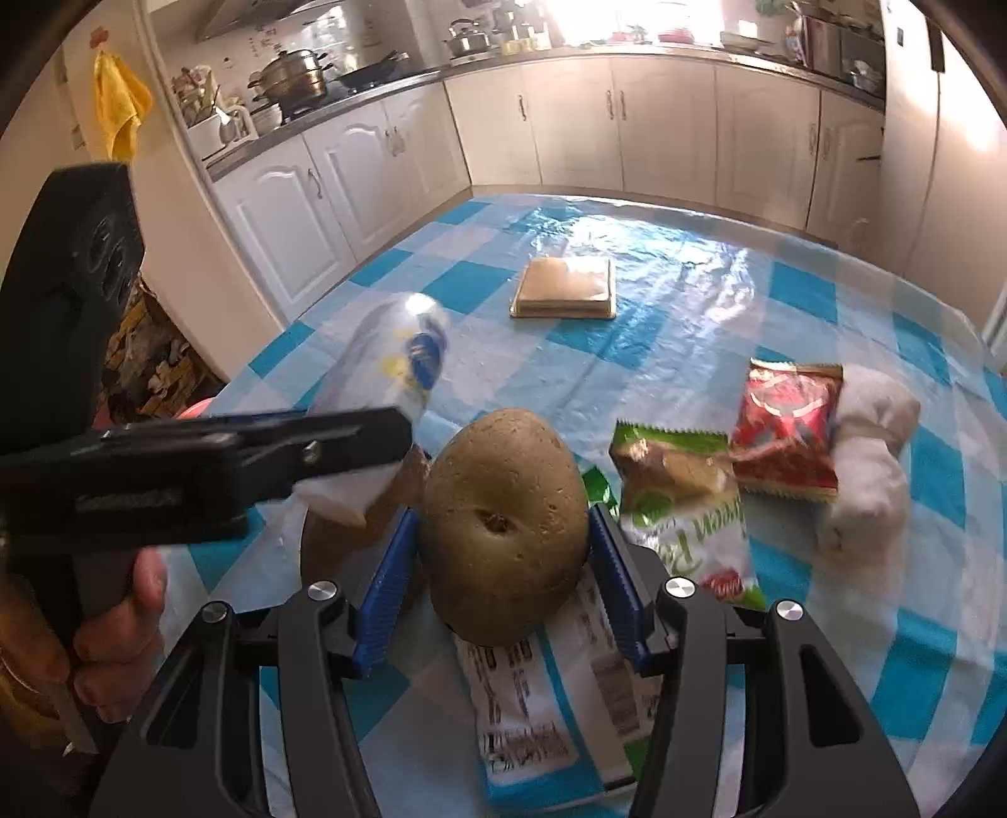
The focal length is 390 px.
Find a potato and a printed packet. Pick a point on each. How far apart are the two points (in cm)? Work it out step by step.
Potato: at (504, 477), depth ≈ 10.8 cm
Printed packet: at (548, 711), depth ≈ 9.0 cm
Gap in the image plane ≈ 7.2 cm
Depth gap = 10.8 - 9.0 = 1.8 cm
Straight-line distance = sqrt(gap in the image plane^2 + depth gap^2) = sqrt(7.2^2 + 1.8^2) = 7.4 cm
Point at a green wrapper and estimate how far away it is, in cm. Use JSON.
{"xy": [680, 497], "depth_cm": 11.4}
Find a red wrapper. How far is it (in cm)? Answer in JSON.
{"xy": [786, 427], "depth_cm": 12.5}
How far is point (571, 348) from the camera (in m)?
0.197
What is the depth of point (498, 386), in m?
0.189
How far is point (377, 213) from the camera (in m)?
1.415
